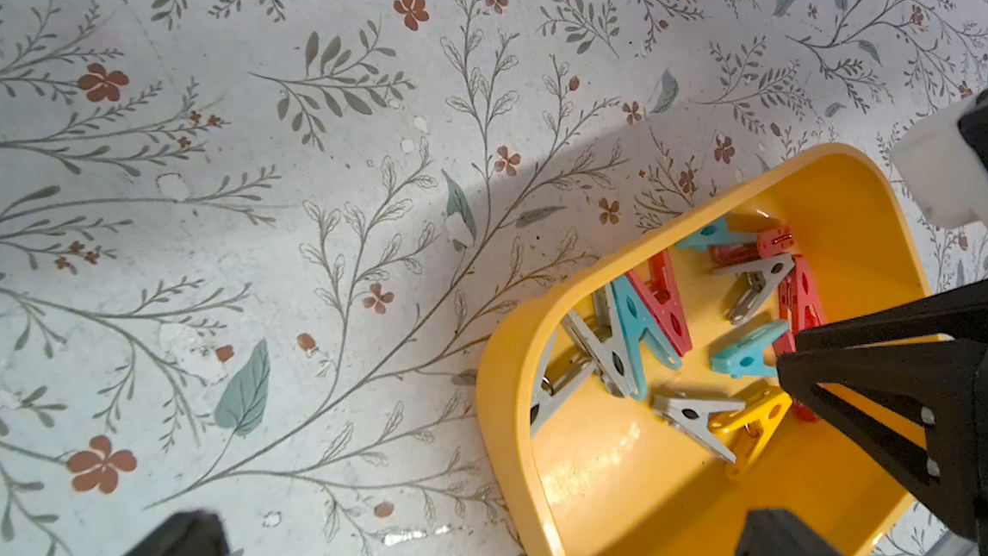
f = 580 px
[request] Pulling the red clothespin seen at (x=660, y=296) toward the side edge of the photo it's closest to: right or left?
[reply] right
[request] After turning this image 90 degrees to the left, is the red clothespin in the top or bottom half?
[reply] top
